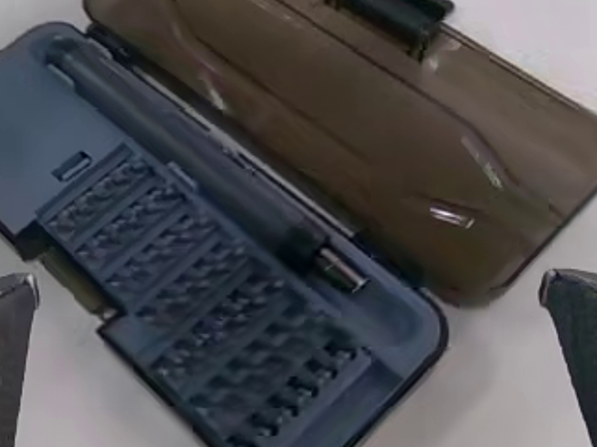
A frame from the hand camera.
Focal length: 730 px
point <0, 371> distance from viewpoint:
3 in.
point <141, 421> z-depth:
9 in.
point <91, 331> depth estimate:
9 in.
